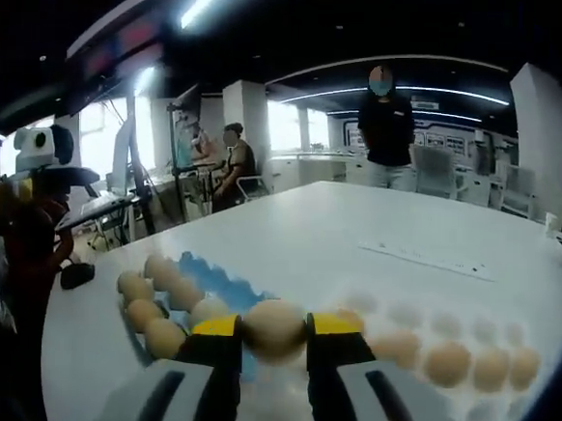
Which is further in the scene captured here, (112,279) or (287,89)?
(287,89)

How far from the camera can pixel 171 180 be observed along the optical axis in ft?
5.88

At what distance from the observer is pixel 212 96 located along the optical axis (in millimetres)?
4320

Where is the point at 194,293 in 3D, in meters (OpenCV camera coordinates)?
(-0.089, 0.085, 0.184)

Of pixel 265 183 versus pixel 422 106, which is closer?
pixel 265 183

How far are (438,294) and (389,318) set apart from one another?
123 mm

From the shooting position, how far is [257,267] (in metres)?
0.32

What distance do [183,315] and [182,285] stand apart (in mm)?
35

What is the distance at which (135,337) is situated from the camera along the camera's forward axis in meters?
0.16

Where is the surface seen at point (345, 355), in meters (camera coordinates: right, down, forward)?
(0.026, 0.056, 0.061)

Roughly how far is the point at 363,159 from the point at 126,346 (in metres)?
2.73

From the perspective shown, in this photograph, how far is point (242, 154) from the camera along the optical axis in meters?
1.95

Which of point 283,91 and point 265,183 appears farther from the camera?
point 283,91

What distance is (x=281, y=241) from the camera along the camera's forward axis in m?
0.41

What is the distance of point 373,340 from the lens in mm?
128

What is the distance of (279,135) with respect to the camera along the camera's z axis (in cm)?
540.8

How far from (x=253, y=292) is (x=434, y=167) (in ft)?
6.12

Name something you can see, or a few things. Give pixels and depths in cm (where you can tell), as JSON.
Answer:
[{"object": "flat white strip", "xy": [426, 259], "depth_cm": 28.9}, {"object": "white tray", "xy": [443, 323]}]
